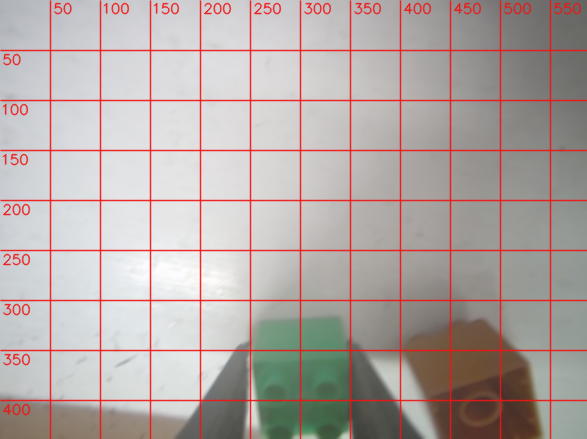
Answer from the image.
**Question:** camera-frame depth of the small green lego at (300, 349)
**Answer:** 8.3cm

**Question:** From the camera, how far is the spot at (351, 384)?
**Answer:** 8.0cm

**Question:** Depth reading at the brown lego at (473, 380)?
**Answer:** 7.3cm

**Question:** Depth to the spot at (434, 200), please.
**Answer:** 8.3cm

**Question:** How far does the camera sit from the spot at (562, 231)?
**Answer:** 8.4cm

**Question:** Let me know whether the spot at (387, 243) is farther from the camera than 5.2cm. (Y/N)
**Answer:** Y

